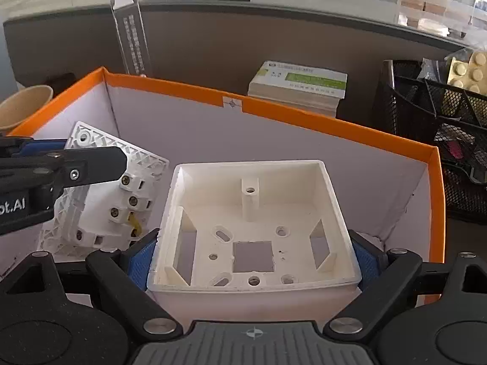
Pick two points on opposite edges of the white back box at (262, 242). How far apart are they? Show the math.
Actual size ≈ 7.3 cm
Edges: (157, 243), (351, 242)
Size in the image = √((351 - 157)² + (243 - 242)²) = 194 px
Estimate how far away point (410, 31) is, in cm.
26.9
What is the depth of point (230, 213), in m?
0.16
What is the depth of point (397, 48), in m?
0.28
